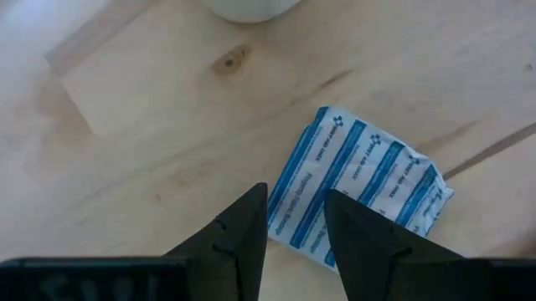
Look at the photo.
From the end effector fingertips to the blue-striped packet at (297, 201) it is 0.003m.
